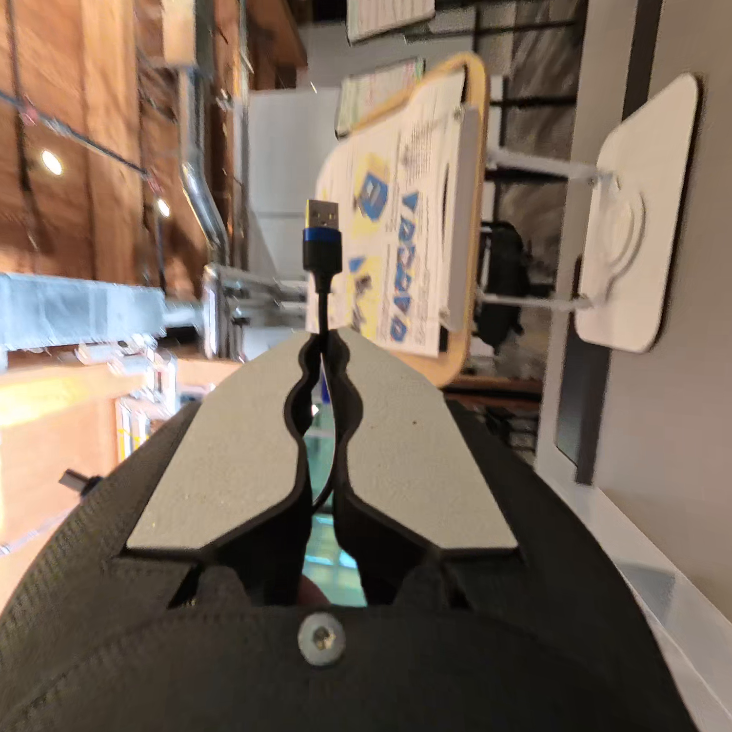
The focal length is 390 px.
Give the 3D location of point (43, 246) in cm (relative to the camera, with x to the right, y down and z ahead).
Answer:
(-227.7, -84.4, 253.2)

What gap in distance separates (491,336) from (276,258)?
3.522 m

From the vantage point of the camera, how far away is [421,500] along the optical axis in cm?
7.2

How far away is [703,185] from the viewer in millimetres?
327

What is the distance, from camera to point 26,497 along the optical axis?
2.502 m

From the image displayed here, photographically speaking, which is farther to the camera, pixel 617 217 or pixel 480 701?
pixel 617 217

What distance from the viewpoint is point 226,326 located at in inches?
131.21

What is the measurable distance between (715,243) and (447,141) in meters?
0.232

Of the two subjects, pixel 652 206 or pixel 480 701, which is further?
pixel 652 206

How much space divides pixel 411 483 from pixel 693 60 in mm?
458

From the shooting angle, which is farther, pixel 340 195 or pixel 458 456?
pixel 340 195

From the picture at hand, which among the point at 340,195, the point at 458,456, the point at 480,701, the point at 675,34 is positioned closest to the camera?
the point at 480,701

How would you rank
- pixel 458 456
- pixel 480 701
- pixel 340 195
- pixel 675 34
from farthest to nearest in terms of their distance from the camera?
pixel 340 195, pixel 675 34, pixel 458 456, pixel 480 701

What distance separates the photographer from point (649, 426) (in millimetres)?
376

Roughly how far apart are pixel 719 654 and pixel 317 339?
1.114 feet

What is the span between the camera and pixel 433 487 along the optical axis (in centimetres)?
7.5

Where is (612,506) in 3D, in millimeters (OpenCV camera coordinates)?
(240, 139, 417)

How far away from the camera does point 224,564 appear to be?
0.061 meters

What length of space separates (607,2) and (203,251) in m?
4.322

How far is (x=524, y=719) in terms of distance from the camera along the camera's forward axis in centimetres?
4.5

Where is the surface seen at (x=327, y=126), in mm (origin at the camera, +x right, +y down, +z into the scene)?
(-472, -2748, 4483)

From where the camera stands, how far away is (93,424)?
10.109ft

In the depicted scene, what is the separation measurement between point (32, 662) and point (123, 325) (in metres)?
2.639
